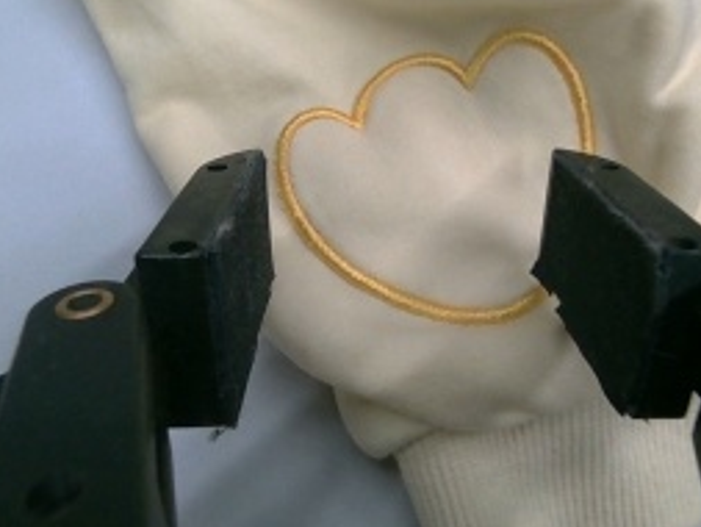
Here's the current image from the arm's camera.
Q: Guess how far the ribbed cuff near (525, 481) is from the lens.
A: 10.4 cm.
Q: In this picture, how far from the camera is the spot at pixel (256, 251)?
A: 8.8 cm.
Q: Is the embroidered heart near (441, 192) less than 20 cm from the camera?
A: Yep.
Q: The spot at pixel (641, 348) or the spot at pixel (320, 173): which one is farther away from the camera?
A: The spot at pixel (320, 173).
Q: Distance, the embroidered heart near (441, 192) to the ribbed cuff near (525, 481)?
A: 5.2 cm.
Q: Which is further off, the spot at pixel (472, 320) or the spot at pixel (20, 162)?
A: The spot at pixel (20, 162).
